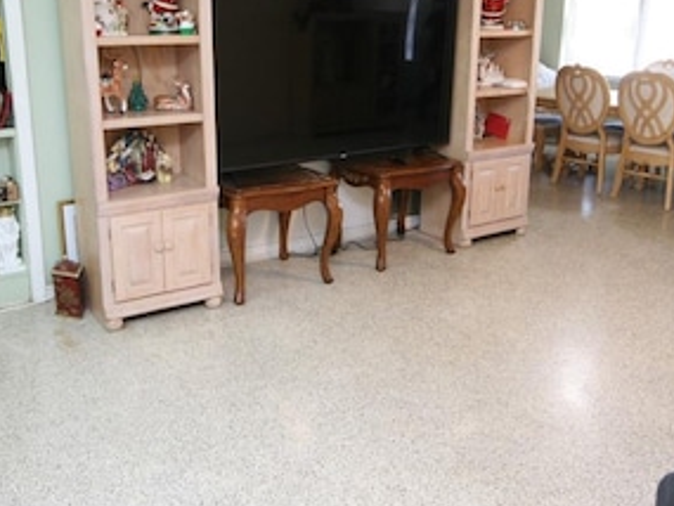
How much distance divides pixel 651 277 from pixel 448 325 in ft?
4.55

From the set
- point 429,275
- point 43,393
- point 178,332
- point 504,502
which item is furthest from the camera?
point 429,275

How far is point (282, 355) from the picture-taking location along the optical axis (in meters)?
2.96

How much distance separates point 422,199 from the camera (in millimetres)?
4539

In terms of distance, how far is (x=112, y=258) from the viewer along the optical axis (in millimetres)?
3027

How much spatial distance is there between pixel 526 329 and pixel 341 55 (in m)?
1.66

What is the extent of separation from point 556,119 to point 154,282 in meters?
4.54

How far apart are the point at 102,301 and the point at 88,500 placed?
1.18 metres

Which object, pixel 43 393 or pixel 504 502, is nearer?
pixel 504 502

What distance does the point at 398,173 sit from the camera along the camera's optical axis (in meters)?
3.80

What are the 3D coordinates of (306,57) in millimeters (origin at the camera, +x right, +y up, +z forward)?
(-165, 1012, 3418)

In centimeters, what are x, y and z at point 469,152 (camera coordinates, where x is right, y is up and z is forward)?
(78, 61, 407)

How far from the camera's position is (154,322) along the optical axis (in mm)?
3225

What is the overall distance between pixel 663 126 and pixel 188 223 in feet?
12.4

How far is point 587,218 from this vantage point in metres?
5.00

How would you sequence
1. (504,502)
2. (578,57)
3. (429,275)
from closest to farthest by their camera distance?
(504,502)
(429,275)
(578,57)

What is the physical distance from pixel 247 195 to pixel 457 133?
148 centimetres

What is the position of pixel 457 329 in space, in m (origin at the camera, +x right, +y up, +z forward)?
(0.55, -0.34, 3.24)

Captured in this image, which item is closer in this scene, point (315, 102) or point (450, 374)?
point (450, 374)

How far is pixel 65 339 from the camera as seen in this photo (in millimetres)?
3038

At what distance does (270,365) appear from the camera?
288 centimetres

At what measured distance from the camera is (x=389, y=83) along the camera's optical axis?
3.78 meters

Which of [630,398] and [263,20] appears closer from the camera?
[630,398]
